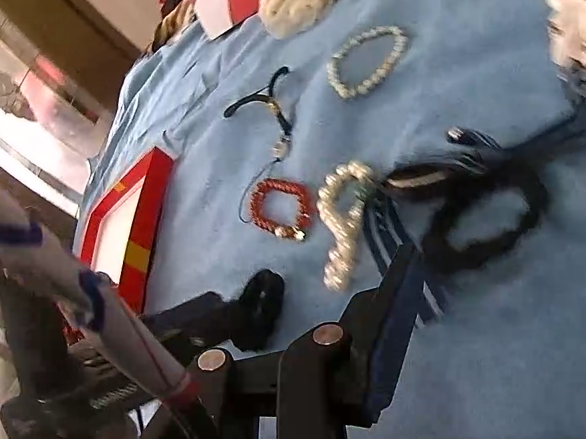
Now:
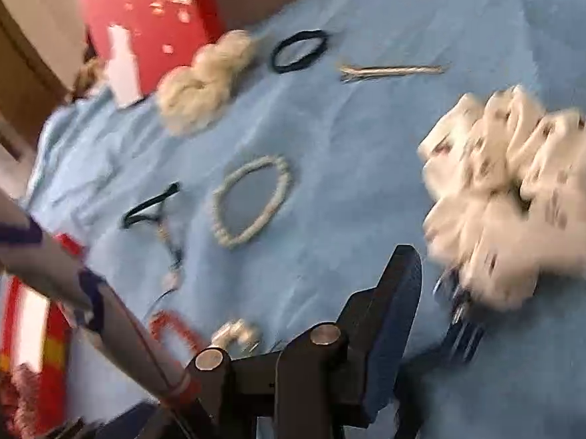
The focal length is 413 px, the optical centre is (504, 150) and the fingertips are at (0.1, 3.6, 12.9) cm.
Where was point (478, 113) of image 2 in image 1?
out of view
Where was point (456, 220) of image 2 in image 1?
[576, 18]
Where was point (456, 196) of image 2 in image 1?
out of view
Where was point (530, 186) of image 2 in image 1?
out of view
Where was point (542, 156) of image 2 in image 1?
out of view
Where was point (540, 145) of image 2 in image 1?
out of view
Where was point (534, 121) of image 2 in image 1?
out of view
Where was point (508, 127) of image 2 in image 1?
out of view
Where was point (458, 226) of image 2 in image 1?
[579, 23]
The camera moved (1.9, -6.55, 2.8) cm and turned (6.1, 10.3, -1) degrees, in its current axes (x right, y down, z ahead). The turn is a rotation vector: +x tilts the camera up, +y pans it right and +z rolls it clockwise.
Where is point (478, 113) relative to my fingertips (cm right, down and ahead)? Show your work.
Match in image 1: out of view, so can't triangulate
Depth by eye ≈ 16.8 cm
Right of the camera = (x - centre x) · depth / focal length = (478 - 504) · 16.8 / 413 = -1.1 cm
Down from the camera = (y - centre y) · depth / focal length = (113 - 150) · 16.8 / 413 = -1.5 cm
Offset = (right, down, depth) - fingertips = (-1.1, -1.5, 16.8) - (0.1, 3.6, 12.9) = (-1.2, -5.1, 3.9) cm
Would the fingertips close on that exact spot? no
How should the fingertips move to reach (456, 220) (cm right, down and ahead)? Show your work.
Match in image 1: (576, 18)
Lens distortion: small
Corrected for the turn = (576, 18) rotated by (-6.1, -10.3, 1) degrees = (502, 67)
Shift in y = 67 - 220 = -153 px
Pixels from centre = 67 - 150 = -83 px
Depth = (focal length · move down - pixels from centre · move ahead) / shift = (413 · (-6.55) - (-83) · 2.8) / (-153) = (-2705.15 - (-232.4)) / (-153) = -2472.75 / (-153) = 16.2 cm
Right of the camera = (x - centre x) · depth / focal length = (456 - 504) · 16.2 / 413 = -1.9 cm
Down from the camera = (y - centre y) · depth / focal length = (220 - 150) · 16.2 / 413 = 2.7 cm
Offset = (right, down, depth) - fingertips = (-1.9, 2.7, 16.2) - (0.1, 3.6, 12.9) = (-2.0, -0.9, 3.3) cm
Would the fingertips close on that exact spot? no
